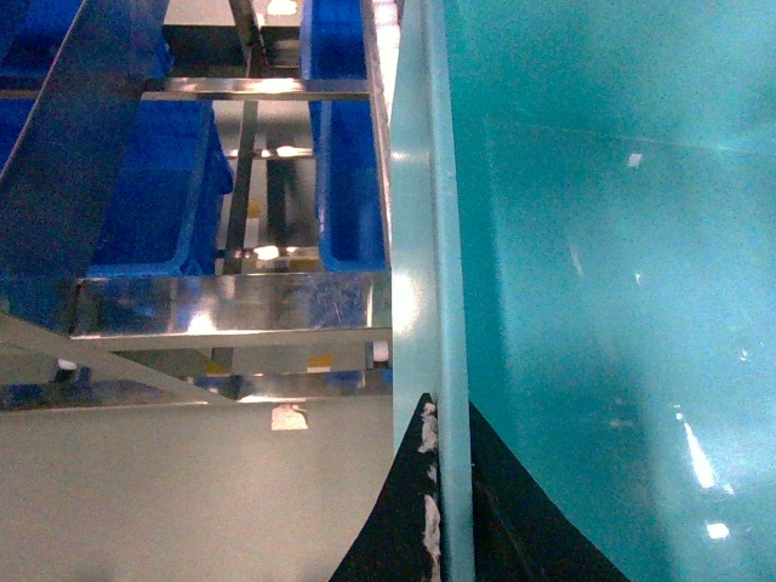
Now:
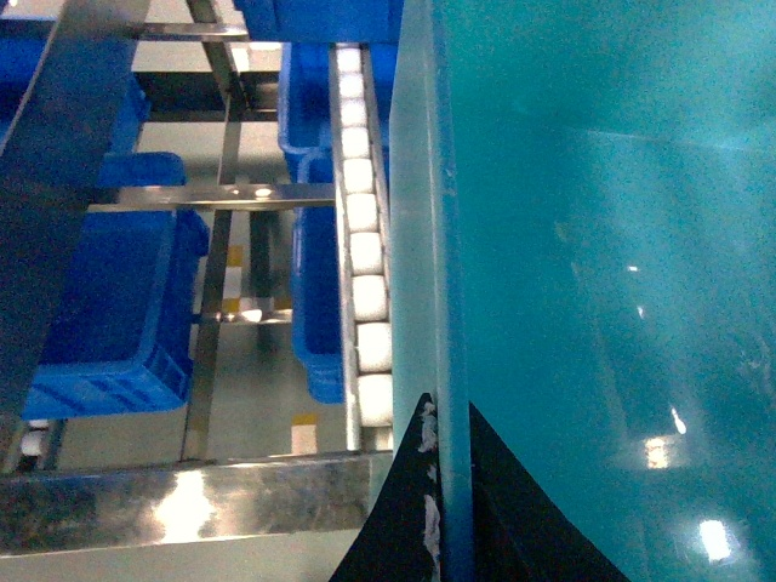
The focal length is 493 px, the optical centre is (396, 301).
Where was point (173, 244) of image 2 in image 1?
[204, 170]
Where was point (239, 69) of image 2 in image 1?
[260, 24]
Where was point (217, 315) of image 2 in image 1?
[239, 254]
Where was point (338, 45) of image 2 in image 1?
out of view
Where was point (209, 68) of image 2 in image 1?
[232, 22]
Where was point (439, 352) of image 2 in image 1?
moved
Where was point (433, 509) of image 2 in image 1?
on the gripper
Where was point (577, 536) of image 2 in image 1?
on the gripper
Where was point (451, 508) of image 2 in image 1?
on the gripper
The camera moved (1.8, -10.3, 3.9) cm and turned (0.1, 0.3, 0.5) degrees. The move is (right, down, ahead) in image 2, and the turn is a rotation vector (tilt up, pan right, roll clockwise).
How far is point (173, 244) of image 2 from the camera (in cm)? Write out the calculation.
Match in image 1: (204, 170)
Lens distortion: small
With the camera's turn undone = (204, 170) rotated by (-0.1, -0.3, -0.5) degrees = (200, 172)
Disparity in y = 172 - 244 = -72 px
Pixels from centre = 172 - 301 = -129 px
Depth = (focal length * move down - pixels from centre * move ahead) / disparity = (493 * (-10.3) - (-129) * 3.9) / (-72) = (-5077.9 - (-503.1)) / (-72) = -4574.8 / (-72) = 63.5 cm
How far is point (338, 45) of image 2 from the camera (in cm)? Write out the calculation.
Match in image 1: out of view, so can't triangulate
Depth by eye ≈ 46.6 cm
